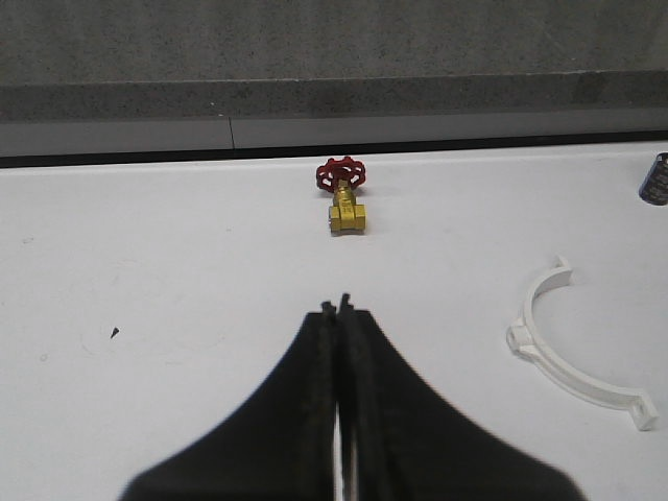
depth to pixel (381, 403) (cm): 7.8
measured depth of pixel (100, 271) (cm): 45.5
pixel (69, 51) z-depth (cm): 56.1
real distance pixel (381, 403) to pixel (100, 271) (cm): 43.4
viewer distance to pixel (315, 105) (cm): 54.4
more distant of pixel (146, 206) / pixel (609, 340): pixel (146, 206)
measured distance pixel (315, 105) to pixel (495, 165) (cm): 21.4
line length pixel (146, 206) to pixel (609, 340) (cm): 43.8
